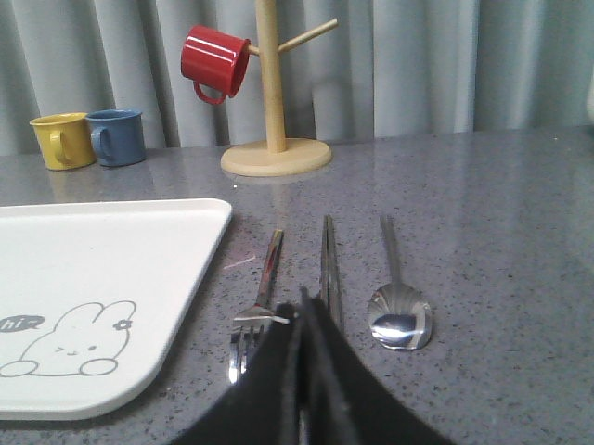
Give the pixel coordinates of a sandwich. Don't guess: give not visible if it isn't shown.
not visible
Locate the spoon and estimate the distance from the camera (centimetres). Don't guess: give not visible if it isn't shown.
(398,307), 28cm
